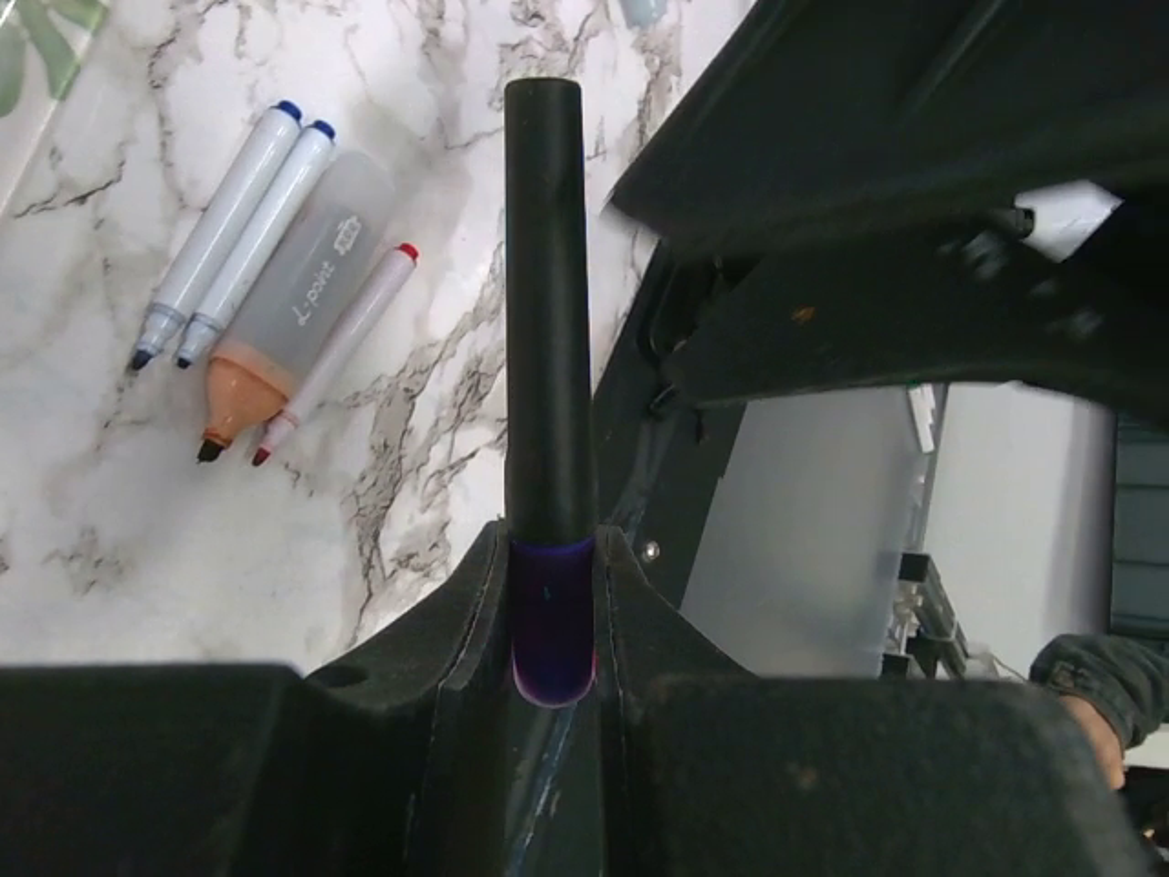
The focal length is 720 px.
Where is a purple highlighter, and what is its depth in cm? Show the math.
Location: (550, 479)
Opposite edges: (549, 79), (552, 706)
Size in the image = sqrt((552 - 549)^2 + (706 - 79)^2) = 627 px
Real size: about 10.1 cm
Distance from the camera = focal length * real size / size in the image = 720 * 10.1 / 627 = 11.6 cm
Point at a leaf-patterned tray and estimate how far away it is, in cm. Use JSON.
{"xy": [46, 35], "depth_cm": 15.2}
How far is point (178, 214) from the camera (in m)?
0.186
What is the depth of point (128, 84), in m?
0.176
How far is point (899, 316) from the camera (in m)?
0.163
